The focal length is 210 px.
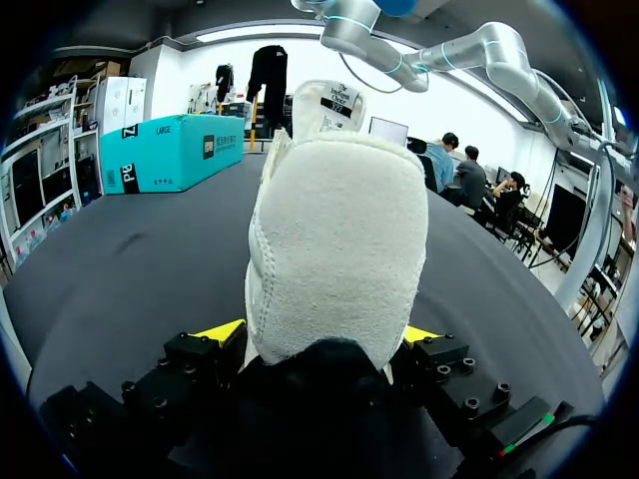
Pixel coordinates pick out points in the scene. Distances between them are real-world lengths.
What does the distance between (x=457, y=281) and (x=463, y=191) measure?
2.647 metres

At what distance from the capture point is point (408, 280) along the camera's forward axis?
0.061 m

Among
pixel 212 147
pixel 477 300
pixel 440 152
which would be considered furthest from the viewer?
pixel 440 152

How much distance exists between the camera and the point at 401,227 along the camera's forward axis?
5.9 cm

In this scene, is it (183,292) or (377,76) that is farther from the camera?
(377,76)

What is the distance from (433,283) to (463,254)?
0.118 meters

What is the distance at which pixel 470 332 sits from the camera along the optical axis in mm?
137

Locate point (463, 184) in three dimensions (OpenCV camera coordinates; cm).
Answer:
(184.6, -76.4, 211.9)

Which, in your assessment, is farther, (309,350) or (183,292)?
(183,292)

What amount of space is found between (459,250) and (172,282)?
1.192ft

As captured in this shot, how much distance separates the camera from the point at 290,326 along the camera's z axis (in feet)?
0.207

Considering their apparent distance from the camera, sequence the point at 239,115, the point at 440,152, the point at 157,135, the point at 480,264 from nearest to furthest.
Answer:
the point at 480,264
the point at 157,135
the point at 440,152
the point at 239,115

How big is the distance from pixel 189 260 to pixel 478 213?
342.1 cm

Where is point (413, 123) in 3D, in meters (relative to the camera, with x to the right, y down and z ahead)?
(1.524, -1.921, 2.685)

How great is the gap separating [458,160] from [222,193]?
3713 millimetres

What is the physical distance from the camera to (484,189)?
2097 millimetres

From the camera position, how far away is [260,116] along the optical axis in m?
2.251

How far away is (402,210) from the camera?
0.191 feet

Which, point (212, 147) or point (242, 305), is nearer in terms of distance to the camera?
point (242, 305)

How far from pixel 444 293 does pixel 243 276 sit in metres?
0.194

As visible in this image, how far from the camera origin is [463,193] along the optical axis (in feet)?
6.876

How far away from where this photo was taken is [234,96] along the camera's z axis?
2443mm

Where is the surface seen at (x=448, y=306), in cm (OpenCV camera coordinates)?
(12.4, 5.9, 16.5)
